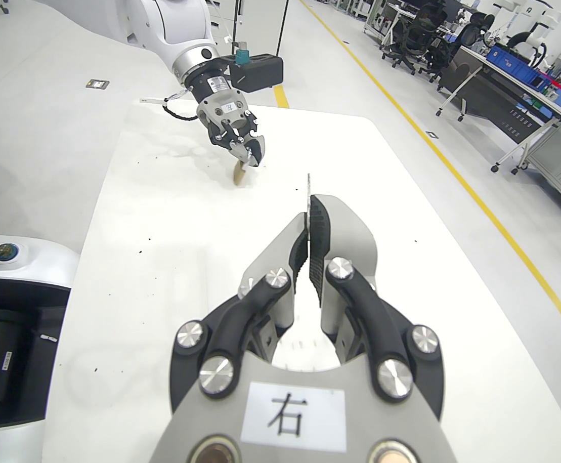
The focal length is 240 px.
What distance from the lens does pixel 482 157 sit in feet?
7.56

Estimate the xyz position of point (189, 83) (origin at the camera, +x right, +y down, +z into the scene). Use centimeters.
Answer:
(-13.1, -21.7, 34.2)

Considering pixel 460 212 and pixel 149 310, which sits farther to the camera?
pixel 460 212

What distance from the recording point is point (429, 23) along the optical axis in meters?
3.33

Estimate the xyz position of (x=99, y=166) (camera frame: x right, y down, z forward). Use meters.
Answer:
(-0.978, -0.350, 1.322)

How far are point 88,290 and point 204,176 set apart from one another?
231mm

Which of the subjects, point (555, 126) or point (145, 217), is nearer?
point (145, 217)

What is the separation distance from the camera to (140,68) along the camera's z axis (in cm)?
198.9

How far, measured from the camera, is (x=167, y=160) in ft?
1.41

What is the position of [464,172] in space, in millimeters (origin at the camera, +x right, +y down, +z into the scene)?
(1732, -548, 2054)

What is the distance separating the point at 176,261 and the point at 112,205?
139 mm

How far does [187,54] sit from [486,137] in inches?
144.71

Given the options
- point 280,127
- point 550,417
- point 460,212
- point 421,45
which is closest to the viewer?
point 550,417

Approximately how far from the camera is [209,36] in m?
0.34

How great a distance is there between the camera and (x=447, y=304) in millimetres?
351

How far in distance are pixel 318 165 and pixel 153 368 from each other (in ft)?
1.38

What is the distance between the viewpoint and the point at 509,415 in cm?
27.1

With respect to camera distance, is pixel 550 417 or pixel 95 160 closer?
pixel 550 417

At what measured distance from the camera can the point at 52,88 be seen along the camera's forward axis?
1639 millimetres

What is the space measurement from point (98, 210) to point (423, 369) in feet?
1.37

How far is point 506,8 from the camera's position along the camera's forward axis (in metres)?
2.50

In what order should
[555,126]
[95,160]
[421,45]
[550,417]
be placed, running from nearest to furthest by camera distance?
[550,417], [95,160], [555,126], [421,45]

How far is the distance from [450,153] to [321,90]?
1.50 metres
